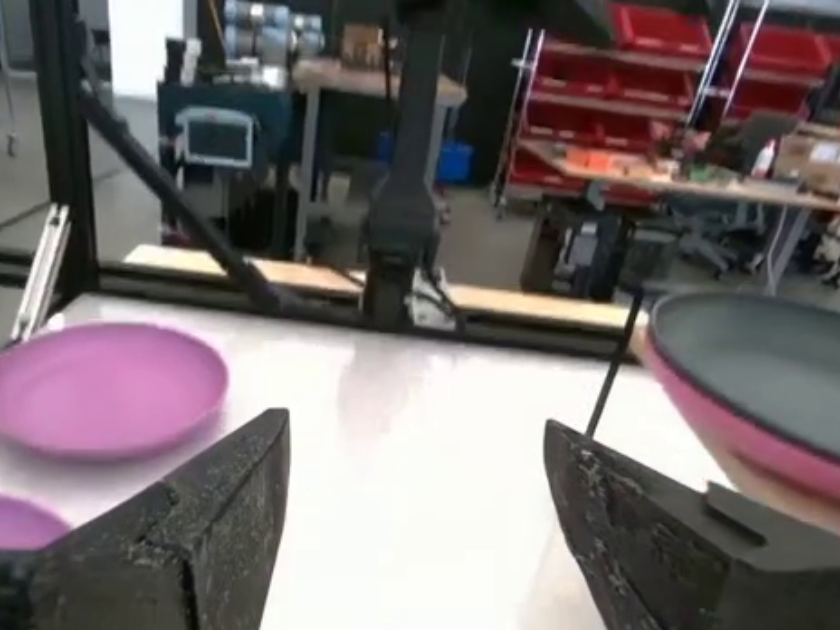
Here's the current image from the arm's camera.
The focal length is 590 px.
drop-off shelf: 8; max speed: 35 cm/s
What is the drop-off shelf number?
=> 8
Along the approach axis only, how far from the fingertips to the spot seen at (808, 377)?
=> The spot seen at (808, 377) is 21 centimetres ahead.
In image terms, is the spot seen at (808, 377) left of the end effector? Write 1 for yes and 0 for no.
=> 0
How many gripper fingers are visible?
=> There are two gripper fingers visible.
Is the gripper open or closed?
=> Open
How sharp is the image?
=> Slightly blurry
